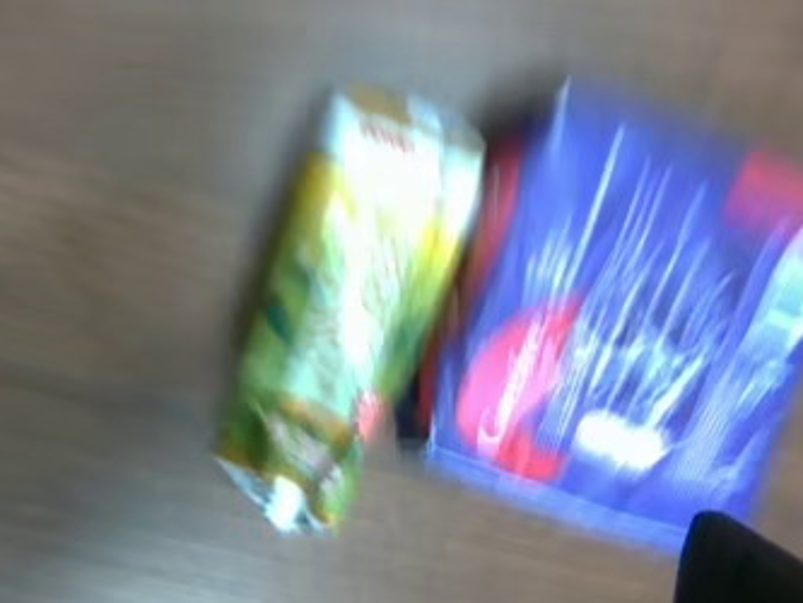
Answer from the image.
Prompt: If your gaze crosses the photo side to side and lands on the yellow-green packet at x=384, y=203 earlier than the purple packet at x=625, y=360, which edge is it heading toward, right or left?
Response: right

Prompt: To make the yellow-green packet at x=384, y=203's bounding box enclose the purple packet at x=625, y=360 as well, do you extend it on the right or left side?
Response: right

